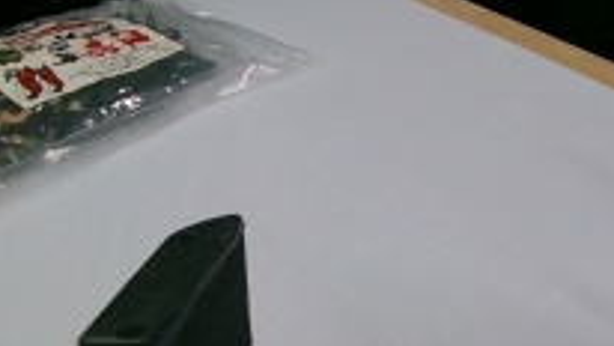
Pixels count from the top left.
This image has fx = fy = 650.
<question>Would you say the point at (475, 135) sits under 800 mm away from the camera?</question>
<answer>Yes.</answer>
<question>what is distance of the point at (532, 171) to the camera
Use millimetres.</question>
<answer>376</answer>
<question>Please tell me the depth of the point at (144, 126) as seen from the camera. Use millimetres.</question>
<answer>430</answer>
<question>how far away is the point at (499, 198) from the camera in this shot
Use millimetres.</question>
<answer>358</answer>
